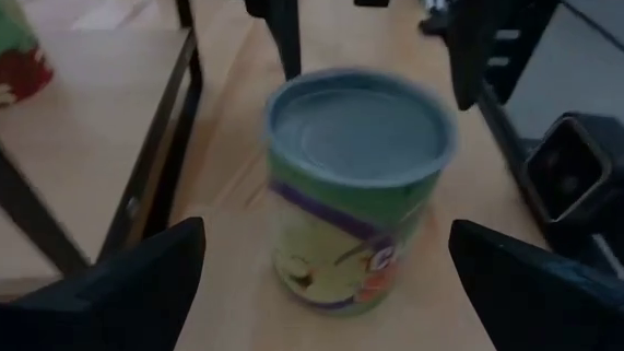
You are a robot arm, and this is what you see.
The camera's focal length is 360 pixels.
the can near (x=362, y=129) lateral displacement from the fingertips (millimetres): right by 11
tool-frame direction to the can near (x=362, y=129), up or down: up
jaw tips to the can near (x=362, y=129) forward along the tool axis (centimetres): 2.8
